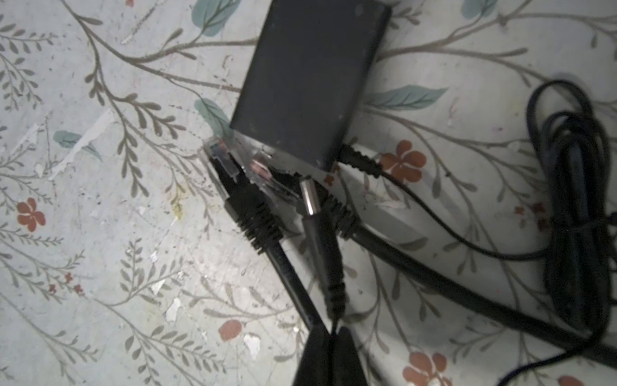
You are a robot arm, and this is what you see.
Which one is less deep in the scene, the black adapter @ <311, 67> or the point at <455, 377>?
the black adapter @ <311, 67>

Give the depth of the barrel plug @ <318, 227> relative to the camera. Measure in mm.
103 mm

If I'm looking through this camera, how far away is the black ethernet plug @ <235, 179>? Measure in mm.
116 mm

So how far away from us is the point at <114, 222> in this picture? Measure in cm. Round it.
14 cm

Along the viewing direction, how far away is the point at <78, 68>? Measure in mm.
135 mm

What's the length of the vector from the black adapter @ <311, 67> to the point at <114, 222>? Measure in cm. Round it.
11 cm

